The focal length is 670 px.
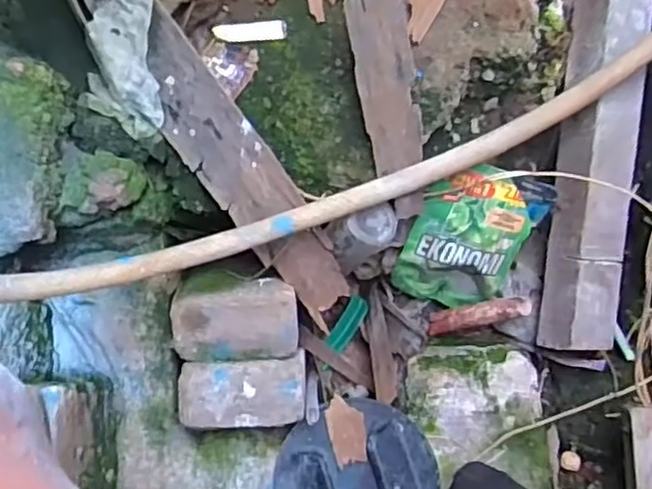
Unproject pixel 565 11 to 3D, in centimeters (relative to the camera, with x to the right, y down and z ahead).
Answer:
(20.7, -20.2, 60.4)

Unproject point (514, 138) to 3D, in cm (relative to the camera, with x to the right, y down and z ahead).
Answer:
(15.0, -8.4, 55.0)

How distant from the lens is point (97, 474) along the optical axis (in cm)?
54.9

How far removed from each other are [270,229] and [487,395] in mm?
235

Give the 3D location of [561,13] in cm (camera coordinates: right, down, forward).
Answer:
(19.7, -19.3, 58.4)

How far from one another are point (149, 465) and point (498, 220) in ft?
1.228

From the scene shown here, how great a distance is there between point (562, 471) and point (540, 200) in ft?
0.774

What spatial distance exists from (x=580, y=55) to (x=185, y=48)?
1.091ft

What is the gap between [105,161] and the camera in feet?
1.769

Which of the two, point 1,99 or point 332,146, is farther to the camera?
point 332,146

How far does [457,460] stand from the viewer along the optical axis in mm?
578

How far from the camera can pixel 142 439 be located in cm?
58.6

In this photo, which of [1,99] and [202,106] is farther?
[202,106]

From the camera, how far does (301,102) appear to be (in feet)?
1.845

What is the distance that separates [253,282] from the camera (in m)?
0.596

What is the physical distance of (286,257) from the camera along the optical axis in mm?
582

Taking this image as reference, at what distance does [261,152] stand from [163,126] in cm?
8.3

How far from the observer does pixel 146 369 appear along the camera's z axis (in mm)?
591

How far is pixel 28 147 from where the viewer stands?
0.497 m

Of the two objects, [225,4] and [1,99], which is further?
[225,4]

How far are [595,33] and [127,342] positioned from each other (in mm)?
480
